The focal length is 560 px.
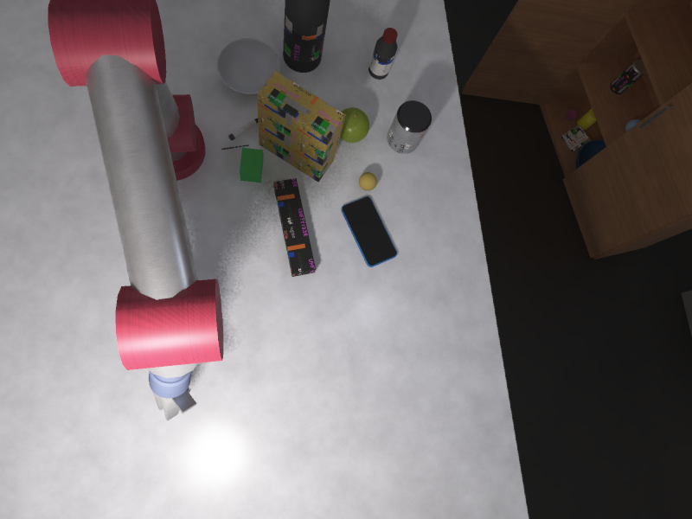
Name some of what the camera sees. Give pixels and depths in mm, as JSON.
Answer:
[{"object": "marker", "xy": [243, 129], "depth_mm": 1200}, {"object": "phone", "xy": [368, 231], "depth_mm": 1186}, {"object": "ball", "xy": [368, 181], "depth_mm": 1181}, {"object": "box", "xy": [294, 227], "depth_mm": 1138}]

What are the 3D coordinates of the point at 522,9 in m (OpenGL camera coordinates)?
(0.538, 0.766, -1.702)

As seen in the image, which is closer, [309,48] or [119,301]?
[119,301]

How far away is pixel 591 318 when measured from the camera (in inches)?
79.62

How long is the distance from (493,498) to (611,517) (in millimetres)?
1047

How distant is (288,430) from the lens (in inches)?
42.28

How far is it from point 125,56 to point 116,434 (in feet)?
2.269

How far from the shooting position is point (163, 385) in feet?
2.556

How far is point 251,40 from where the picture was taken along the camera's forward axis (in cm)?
123.6

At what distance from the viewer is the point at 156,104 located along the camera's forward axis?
707 mm

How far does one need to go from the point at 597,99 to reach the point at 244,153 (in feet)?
4.447

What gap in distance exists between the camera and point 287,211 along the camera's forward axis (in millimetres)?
1145

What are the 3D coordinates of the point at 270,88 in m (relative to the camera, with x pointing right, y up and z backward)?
(-0.138, 0.311, -1.014)

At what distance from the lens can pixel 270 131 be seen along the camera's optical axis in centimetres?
111.5

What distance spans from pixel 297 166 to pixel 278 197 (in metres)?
0.092

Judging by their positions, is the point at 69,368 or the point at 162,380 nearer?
the point at 162,380

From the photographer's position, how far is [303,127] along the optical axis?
102.2 cm
